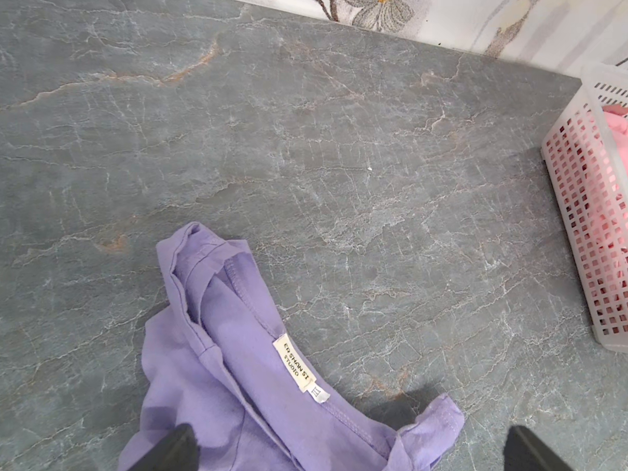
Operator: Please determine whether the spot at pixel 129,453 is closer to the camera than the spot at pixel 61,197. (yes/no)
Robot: yes
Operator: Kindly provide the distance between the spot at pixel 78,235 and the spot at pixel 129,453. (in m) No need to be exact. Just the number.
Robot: 0.15
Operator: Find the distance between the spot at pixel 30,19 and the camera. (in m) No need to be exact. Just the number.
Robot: 0.33
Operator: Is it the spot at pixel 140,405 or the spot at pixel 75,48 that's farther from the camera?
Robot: spot at pixel 75,48
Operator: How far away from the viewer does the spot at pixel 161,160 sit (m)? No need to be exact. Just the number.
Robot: 0.32
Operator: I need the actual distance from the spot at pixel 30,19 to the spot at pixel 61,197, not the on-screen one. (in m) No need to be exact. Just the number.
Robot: 0.17
